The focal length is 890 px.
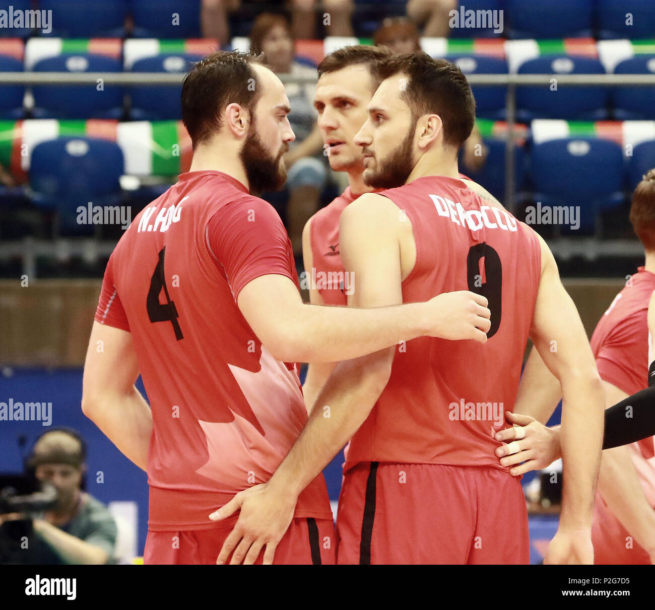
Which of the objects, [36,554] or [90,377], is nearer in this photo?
[90,377]

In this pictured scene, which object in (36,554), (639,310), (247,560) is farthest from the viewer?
(36,554)

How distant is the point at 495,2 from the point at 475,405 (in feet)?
17.7

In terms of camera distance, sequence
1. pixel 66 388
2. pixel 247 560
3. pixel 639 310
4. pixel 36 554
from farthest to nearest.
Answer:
pixel 66 388 → pixel 36 554 → pixel 639 310 → pixel 247 560

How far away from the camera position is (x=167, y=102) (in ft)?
16.3

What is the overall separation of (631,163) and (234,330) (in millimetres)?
3762

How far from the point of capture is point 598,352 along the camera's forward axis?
2.89m

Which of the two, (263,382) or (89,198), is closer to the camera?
(263,382)

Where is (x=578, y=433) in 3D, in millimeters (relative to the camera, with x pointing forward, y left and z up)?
(2119, -599, -308)

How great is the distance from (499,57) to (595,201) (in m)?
1.66

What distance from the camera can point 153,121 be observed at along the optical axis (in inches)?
199

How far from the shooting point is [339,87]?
121 inches

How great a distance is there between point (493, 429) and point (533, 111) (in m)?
3.43

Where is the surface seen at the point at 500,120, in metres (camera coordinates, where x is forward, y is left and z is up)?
(4.83, -0.94, 1.01)

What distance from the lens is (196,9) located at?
6469 mm

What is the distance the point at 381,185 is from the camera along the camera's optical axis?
222 centimetres

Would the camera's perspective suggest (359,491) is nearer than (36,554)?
Yes

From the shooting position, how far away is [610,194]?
4965mm

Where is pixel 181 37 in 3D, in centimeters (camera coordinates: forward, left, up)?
(645, 106, 194)

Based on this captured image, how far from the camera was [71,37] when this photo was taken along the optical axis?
252 inches

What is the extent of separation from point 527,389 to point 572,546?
0.47 m

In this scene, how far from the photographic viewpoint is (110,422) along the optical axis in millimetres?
2250

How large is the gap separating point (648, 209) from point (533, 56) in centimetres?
365
